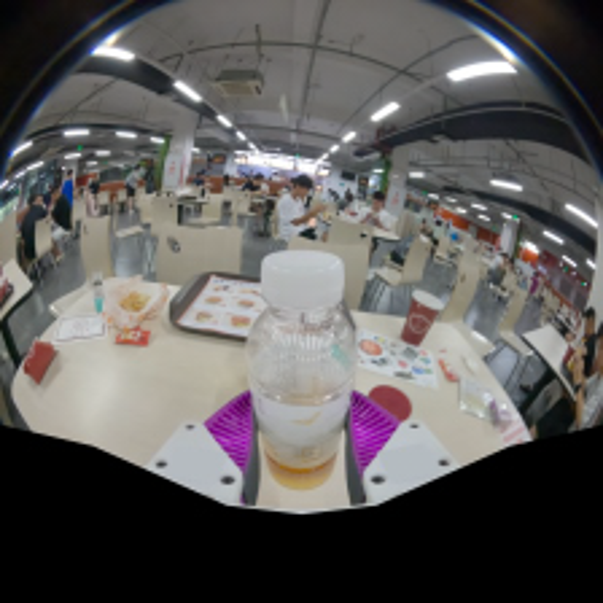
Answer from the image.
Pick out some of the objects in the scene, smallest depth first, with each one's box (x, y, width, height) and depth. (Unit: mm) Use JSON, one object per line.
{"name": "red sauce packet", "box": [116, 328, 35, 19], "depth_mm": 377}
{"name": "dark red round coaster", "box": [369, 385, 43, 38], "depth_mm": 381}
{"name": "food basket", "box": [105, 277, 65, 54], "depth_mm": 431}
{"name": "brown serving tray", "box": [170, 272, 185, 70], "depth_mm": 498}
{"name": "red paper cup", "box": [401, 291, 43, 56], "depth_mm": 502}
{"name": "beige chair", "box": [156, 223, 86, 62], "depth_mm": 805}
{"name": "beige chair", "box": [288, 237, 81, 73], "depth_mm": 928}
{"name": "beige chair", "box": [328, 215, 43, 30], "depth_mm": 1830}
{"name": "beige chair", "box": [369, 237, 62, 70], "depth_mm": 2157}

